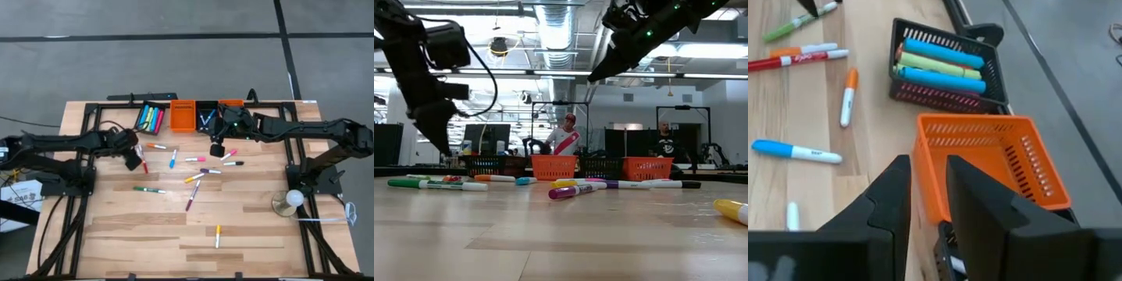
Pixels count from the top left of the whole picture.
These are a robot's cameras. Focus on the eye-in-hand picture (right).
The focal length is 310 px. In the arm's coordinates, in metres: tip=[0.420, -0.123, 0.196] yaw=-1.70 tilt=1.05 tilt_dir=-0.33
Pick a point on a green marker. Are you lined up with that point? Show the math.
Green marker: pixel (797, 25)
Going straight down, the gripper lands at: (832, 269)
Error right in the picture ≈ -0.090 m
Error up in the picture ≈ 0.294 m
Picture right, in the arm's axes = (cos(yaw), sin(yaw)) = (cos(-1.70), sin(-1.70)) = (-0.129, -0.992)
Picture up, in the arm's axes = (-sin(yaw), cos(yaw)) = (0.992, -0.129)
Move = error right × picture right + error up × picture up = -0.090 × (-0.129, -0.992) + 0.294 × (0.992, -0.129) = (0.303, 0.051) m
Target = tip + move = (0.420, -0.123) + (0.303, 0.051) = (0.723, -0.072) m
Distance to move = √(0.303² + 0.051²) = 0.307 m
Lined up (within 0.02 m)? 0.307 ≥ 0.02, so no
